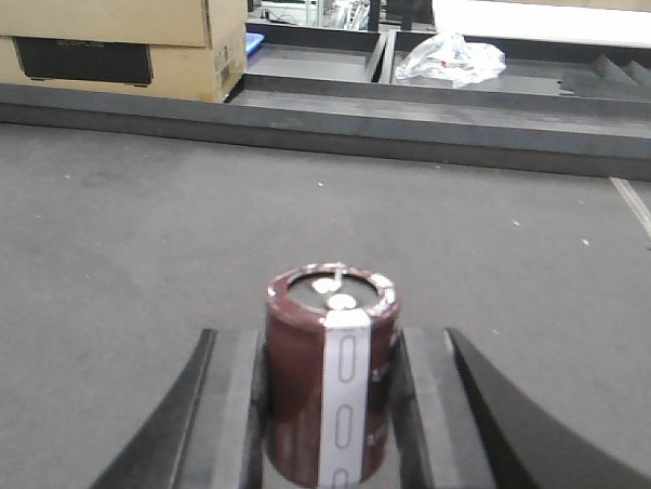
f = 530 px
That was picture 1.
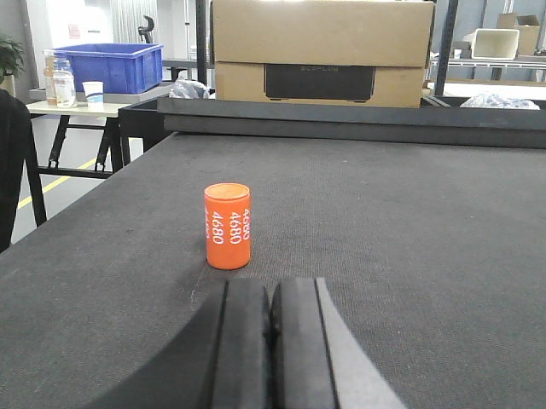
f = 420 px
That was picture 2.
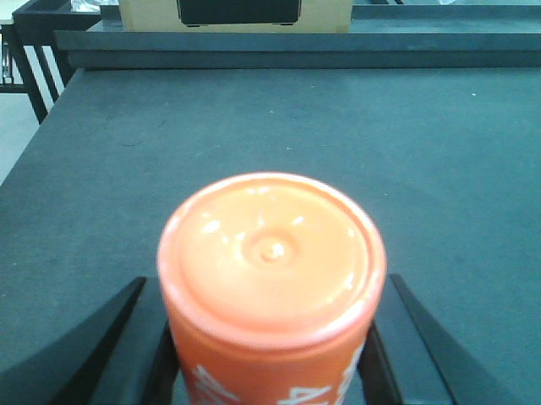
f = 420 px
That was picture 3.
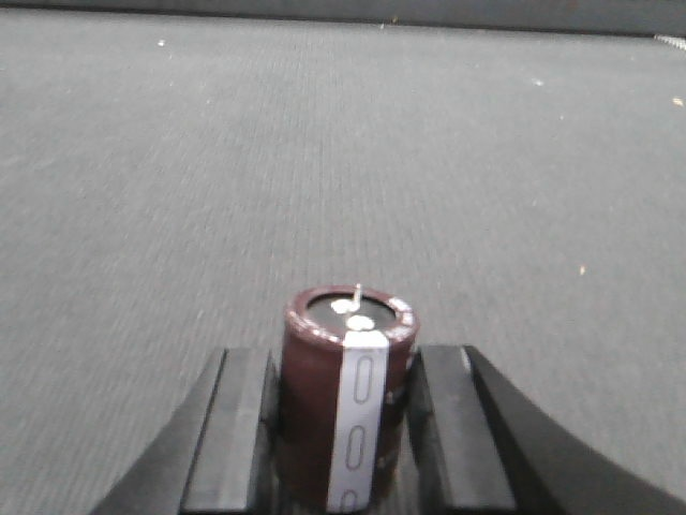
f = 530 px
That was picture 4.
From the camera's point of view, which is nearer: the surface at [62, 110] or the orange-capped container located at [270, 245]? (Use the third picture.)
the orange-capped container located at [270, 245]
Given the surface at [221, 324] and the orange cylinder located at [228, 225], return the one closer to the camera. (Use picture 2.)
the surface at [221, 324]
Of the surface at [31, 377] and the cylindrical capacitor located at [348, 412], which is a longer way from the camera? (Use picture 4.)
the surface at [31, 377]
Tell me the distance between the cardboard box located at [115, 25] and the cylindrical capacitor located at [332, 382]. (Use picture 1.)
952 mm
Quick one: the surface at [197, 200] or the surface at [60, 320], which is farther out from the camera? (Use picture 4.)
the surface at [197, 200]
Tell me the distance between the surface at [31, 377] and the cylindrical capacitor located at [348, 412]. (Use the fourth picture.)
90 mm
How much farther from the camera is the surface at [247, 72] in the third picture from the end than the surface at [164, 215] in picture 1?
170 mm
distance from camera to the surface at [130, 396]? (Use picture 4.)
138 mm
